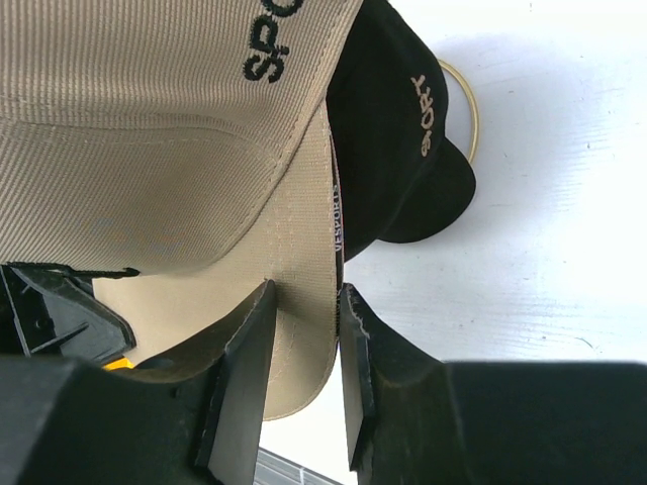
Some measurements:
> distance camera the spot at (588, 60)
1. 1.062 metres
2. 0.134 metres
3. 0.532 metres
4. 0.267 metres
4. 0.267 metres
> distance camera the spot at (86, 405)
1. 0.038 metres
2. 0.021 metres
1. 0.038 metres
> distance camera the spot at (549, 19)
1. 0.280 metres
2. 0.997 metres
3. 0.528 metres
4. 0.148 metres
1. 0.280 metres
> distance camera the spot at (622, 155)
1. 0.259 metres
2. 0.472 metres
1. 0.259 metres
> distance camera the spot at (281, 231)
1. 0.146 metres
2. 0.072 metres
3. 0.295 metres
1. 0.146 metres
